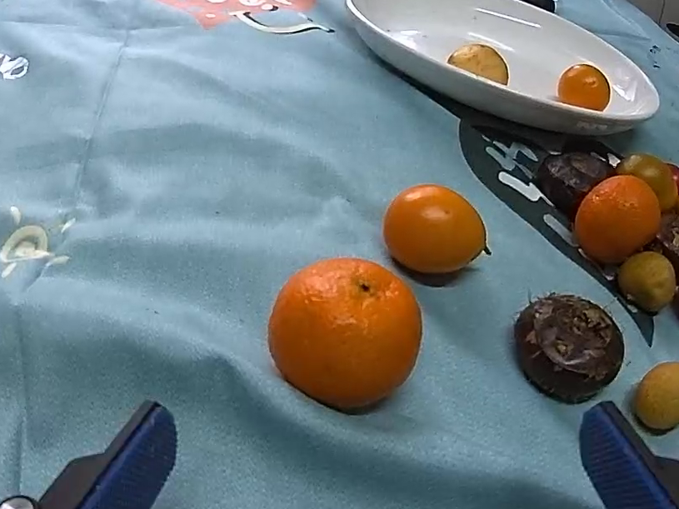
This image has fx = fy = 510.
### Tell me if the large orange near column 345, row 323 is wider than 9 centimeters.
No

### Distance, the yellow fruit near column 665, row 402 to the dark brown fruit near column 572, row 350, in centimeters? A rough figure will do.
4

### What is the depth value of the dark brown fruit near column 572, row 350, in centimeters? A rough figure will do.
17

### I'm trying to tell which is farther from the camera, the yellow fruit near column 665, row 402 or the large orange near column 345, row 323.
yellow fruit

